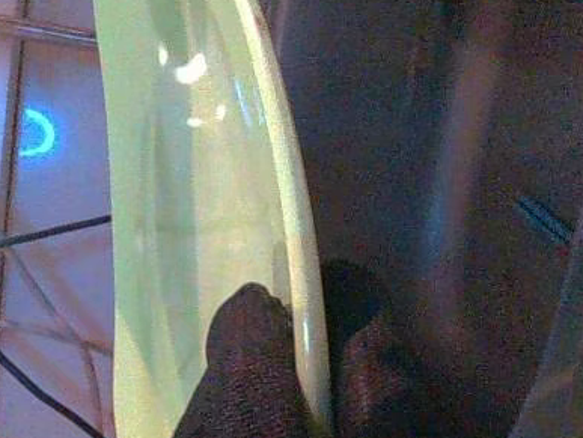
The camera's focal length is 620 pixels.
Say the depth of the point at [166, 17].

I'd estimate 18.9 cm.

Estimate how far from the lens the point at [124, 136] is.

Roughly 23.1 cm from the viewpoint.

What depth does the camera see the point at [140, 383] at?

Depth: 23.7 cm.

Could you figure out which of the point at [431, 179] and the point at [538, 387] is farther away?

The point at [431, 179] lies farther out.

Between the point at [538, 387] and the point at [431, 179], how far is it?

About 37.8 cm.

